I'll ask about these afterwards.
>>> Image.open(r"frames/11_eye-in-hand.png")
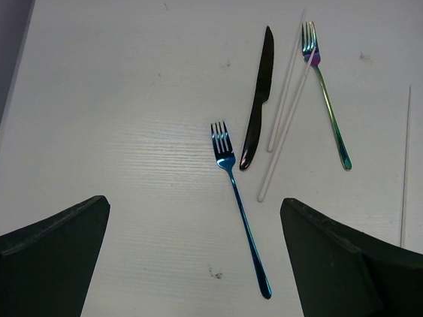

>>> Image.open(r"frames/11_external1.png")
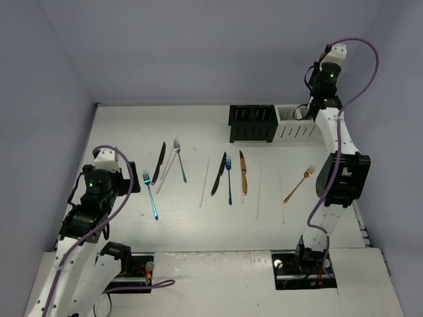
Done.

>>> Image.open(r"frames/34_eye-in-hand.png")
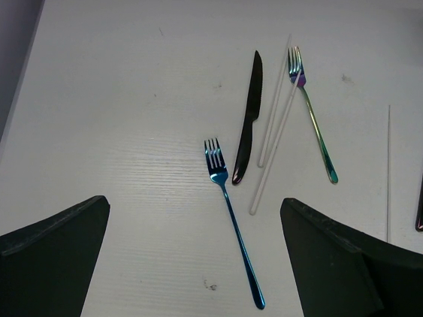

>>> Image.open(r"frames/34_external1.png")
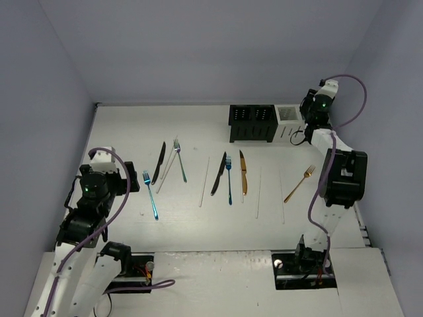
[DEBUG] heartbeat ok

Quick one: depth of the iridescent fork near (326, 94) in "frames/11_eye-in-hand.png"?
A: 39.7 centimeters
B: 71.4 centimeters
A
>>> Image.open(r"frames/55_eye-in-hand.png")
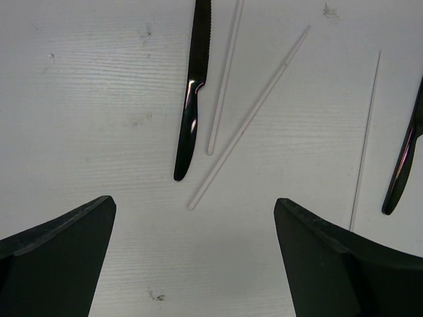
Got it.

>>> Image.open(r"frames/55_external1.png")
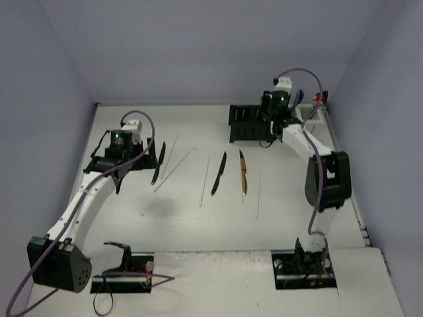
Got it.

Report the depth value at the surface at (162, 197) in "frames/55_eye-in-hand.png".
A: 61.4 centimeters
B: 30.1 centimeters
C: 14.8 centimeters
B
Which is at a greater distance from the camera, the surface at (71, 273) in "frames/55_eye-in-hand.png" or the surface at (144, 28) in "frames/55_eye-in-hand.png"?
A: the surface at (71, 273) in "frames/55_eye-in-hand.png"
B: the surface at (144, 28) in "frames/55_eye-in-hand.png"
B
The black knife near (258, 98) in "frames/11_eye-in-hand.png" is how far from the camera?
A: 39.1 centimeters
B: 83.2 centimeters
A
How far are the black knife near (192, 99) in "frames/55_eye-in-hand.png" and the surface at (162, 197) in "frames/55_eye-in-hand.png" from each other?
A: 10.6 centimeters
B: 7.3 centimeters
A
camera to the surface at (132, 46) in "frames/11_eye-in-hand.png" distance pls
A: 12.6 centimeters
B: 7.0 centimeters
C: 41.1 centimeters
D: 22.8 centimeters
C
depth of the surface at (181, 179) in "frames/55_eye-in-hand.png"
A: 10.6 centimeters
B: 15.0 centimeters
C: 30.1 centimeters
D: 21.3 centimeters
C
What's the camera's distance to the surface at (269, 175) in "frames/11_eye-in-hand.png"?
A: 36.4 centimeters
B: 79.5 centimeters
A
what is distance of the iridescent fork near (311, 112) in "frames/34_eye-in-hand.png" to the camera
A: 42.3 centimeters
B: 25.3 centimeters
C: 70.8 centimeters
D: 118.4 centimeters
A
